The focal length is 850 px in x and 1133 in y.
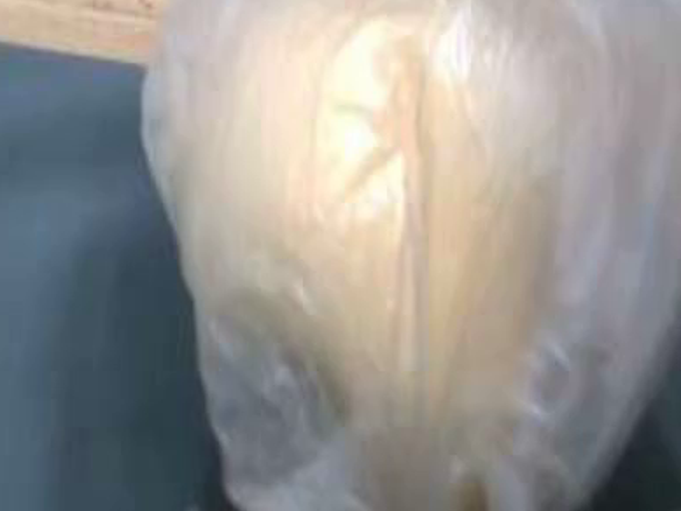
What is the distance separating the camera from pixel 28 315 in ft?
0.434

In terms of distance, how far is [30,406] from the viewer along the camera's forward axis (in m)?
0.122

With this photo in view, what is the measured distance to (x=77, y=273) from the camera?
5.52 inches

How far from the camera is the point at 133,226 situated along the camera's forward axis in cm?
14.9

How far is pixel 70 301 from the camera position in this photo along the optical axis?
13.6 centimetres

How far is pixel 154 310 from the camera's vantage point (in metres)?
0.138

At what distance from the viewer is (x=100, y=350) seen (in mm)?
131

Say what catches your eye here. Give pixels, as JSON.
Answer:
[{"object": "small clear bag", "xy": [435, 226]}]

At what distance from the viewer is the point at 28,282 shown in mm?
137
